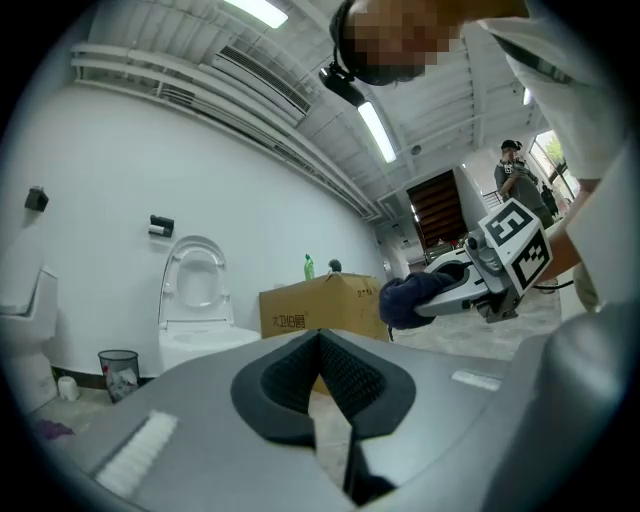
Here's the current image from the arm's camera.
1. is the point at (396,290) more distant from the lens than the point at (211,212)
Nope.
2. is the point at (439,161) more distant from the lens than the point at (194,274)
Yep.
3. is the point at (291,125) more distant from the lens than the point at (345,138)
Nope.
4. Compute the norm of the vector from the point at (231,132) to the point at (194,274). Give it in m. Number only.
1.73
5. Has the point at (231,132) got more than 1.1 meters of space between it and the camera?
Yep.
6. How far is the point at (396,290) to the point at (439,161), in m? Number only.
4.00
